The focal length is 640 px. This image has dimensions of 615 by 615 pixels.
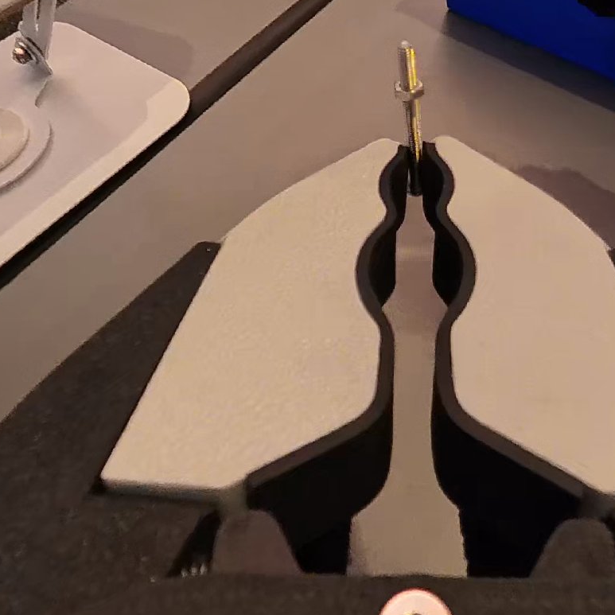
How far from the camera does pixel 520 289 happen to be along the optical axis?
0.086 m

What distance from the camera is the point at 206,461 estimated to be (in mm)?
73

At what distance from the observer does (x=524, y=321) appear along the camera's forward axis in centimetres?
8.1

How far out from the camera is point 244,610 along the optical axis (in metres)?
0.058

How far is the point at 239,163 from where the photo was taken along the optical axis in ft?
1.307

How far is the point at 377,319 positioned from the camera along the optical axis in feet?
0.281

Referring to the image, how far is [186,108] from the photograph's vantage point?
0.423 meters
